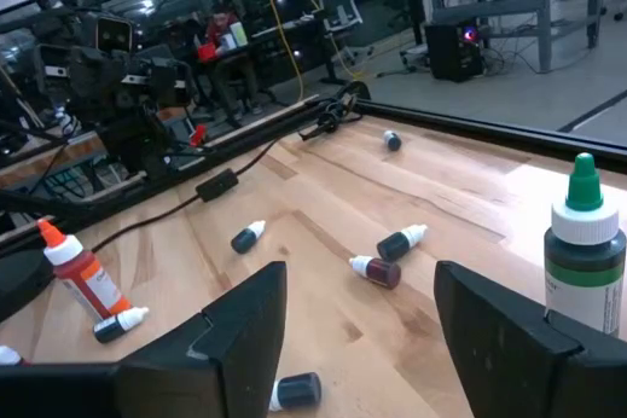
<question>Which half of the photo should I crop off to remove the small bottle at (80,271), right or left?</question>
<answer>Left</answer>
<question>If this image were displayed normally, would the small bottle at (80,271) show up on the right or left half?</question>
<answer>Left</answer>
